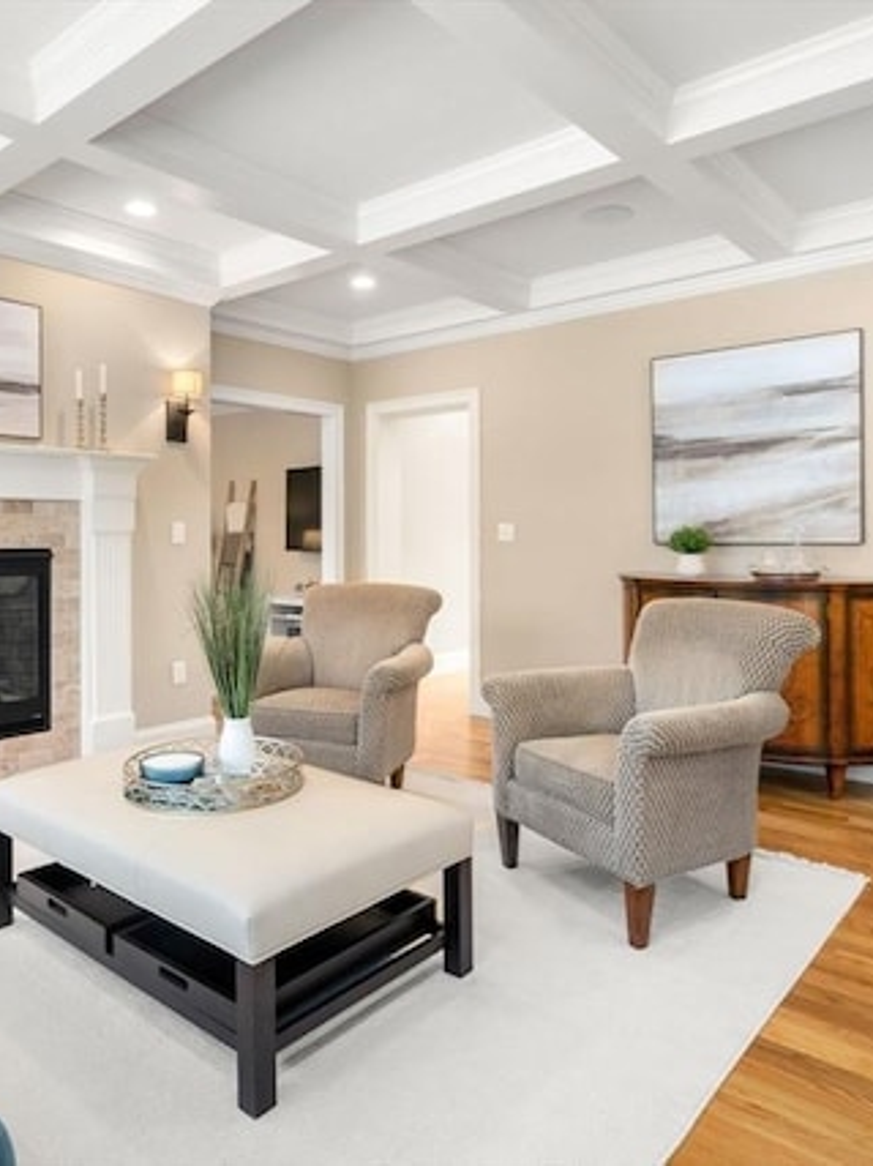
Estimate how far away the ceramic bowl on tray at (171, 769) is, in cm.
233.8
